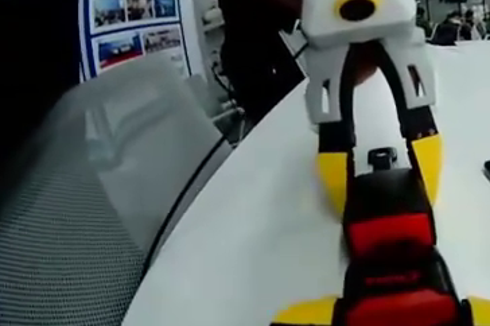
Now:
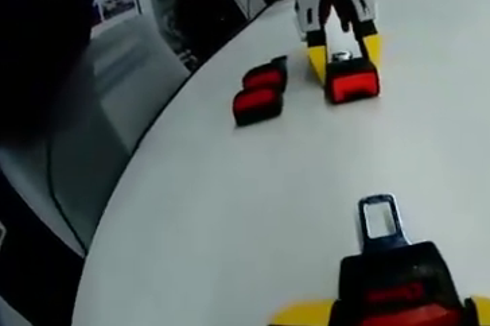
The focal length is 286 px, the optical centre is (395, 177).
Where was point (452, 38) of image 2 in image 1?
out of view
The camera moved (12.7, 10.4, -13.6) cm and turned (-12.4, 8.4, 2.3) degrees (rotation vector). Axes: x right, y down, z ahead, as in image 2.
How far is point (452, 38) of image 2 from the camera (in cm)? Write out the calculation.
Match in image 1: out of view, so can't triangulate
Depth by eye ≈ 41.8 cm
